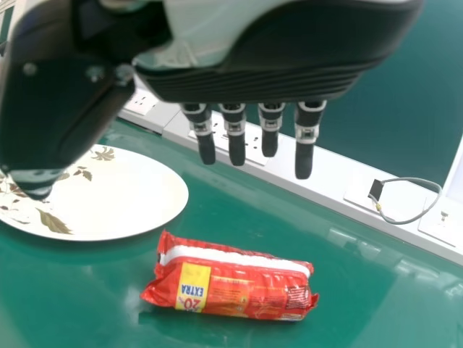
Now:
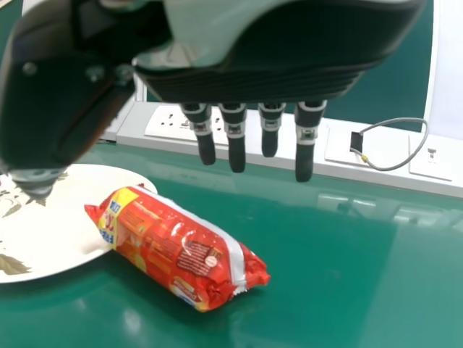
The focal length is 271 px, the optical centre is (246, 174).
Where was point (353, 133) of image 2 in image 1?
[375, 181]
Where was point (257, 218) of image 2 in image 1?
[267, 237]
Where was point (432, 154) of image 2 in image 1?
[444, 217]
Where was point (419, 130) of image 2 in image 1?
[437, 192]
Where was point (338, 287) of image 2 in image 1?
[315, 312]
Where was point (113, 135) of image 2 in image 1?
[160, 129]
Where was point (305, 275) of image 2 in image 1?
hidden
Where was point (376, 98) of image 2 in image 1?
[405, 153]
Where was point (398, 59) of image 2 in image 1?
[434, 121]
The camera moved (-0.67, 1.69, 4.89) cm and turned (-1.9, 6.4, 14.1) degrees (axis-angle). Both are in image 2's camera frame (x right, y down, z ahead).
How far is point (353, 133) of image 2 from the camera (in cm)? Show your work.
Same point in image 1: (375, 181)
Lens distortion: too large to triangulate
Depth by eye ≈ 48.6 cm
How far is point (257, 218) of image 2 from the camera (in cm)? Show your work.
Same point in image 1: (267, 237)
Lens distortion: small
With the camera's turn undone = (267, 237) rotated by (1.9, -6.4, -14.1) degrees = (250, 224)
Disparity in x = 250 − 257 = -7 px, too small to triangulate
Depth by eye ≈ 31.4 cm
